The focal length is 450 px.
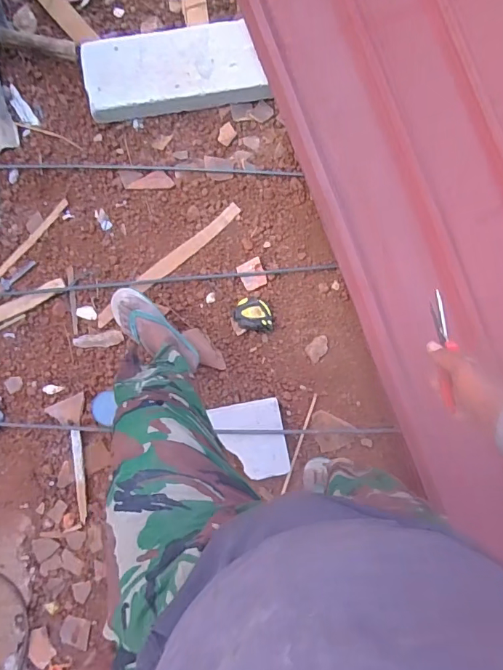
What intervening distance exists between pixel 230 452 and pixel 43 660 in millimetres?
771

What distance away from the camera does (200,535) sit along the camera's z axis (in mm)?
508

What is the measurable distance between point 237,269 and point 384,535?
3.422 ft

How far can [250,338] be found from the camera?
4.271 ft

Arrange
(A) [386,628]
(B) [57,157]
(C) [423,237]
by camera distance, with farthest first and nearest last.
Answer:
(B) [57,157], (C) [423,237], (A) [386,628]

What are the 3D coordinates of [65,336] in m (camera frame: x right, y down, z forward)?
(-0.546, 0.003, 1.333)

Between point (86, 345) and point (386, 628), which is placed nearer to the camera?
point (386, 628)

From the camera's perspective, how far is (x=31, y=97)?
1.397 meters

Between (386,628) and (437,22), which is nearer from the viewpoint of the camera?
(386,628)

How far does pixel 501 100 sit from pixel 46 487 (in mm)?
1664

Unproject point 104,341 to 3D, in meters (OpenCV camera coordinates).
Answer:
(-0.428, 0.018, 1.319)

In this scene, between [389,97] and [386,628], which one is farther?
[389,97]

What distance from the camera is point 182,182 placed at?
4.377 ft

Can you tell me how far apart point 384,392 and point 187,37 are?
113.3 cm

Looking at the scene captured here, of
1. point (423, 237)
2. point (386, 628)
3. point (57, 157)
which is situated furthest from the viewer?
point (57, 157)

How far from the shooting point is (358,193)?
1.285 meters

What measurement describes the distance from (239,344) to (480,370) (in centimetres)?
64.5

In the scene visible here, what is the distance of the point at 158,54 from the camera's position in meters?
1.293

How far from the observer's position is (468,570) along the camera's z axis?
11.55 inches

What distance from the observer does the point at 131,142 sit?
1.361 metres

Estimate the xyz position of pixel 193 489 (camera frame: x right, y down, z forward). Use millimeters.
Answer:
(-73, 196, 577)

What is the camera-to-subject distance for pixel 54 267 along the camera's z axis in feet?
4.415

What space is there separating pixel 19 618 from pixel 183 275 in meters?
1.050
